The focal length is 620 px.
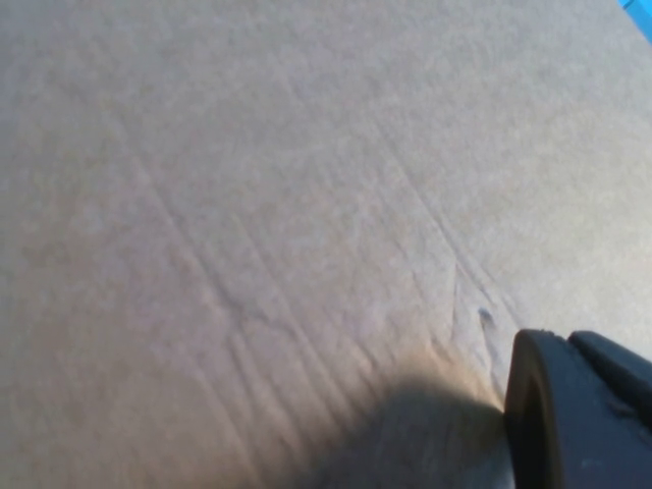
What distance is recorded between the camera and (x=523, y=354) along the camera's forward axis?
0.11 m

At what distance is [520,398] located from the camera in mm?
110

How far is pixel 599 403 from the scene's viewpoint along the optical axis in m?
0.09

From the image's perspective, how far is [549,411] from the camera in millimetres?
87

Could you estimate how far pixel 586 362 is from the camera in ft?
0.34

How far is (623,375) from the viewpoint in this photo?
0.10 m

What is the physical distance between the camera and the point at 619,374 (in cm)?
9.5

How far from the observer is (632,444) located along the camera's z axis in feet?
0.26

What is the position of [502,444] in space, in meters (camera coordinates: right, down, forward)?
(0.041, 0.045, 0.145)

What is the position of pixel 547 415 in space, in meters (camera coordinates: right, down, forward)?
(0.031, 0.023, 0.087)

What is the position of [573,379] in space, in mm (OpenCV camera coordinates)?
(38, 20, 95)

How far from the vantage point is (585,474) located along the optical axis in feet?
0.23
